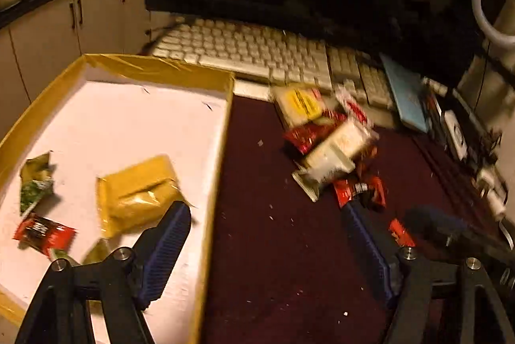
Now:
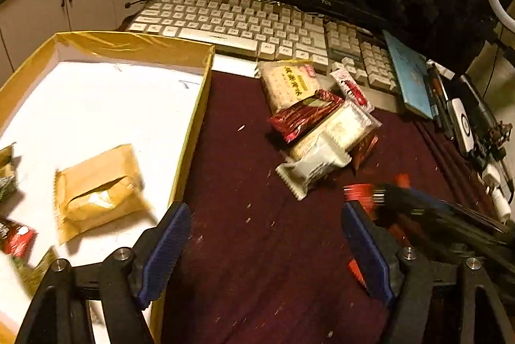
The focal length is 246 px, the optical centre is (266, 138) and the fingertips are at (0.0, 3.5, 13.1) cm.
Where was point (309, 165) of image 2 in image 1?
[320, 171]
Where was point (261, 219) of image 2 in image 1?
[281, 218]
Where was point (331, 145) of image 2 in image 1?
[337, 155]
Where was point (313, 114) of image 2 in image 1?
[321, 130]
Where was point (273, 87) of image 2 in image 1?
[286, 109]
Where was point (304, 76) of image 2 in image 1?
[311, 98]
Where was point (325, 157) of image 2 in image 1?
[333, 164]
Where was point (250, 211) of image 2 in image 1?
[271, 211]
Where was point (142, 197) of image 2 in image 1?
[184, 197]
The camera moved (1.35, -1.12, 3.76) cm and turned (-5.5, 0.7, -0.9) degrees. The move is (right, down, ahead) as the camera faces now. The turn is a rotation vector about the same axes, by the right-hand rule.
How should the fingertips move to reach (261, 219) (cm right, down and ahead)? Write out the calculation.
In image 1: (281, 218)
Lens distortion: small
Without the rotation = (281, 218) rotated by (5.5, -0.7, 0.9) degrees = (277, 193)
Disparity in y = 193 − 219 = -26 px
Pixels from centre = 193 − 138 = 55 px
Depth = (focal length × move down − pixels from centre × move ahead) ÷ disparity = (246 × (-1.12) − 55 × 3.76) ÷ (-26) = (-275.52 − 206.8) ÷ (-26) = -482.32 ÷ (-26) = 18.6 cm
Right of the camera ≈ -0.4 cm
Down from the camera ≈ 6.3 cm
From the fingertips = (right, down, depth) − fingertips = (-0.4, 6.3, 18.6) − (0.0, 3.5, 13.1) = (-0.4, 2.8, 5.5) cm
Is that point where the fingertips would close? no
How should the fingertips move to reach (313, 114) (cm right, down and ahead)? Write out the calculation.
In image 1: (321, 130)
Lens distortion: small
Without the rotation = (321, 130) rotated by (5.5, -0.7, 0.9) degrees = (319, 107)
Disparity in y = 107 − 114 = -7 px, too small to triangulate
Estimated depth ≈ 23.2 cm
Right of the camera = (x − centre x) × depth ÷ focal length = (313 − 266) × 23.2 ÷ 246 = 4.4 cm
Down from the camera = (y − centre y) × depth ÷ focal length = (114 − 138) × 23.2 ÷ 246 = -2.3 cm
From the fingertips = (right, down, depth) − fingertips = (4.4, -2.3, 23.2) − (0.0, 3.5, 13.1) = (4.4, -5.8, 10.1) cm
Is that point where the fingertips would close? no
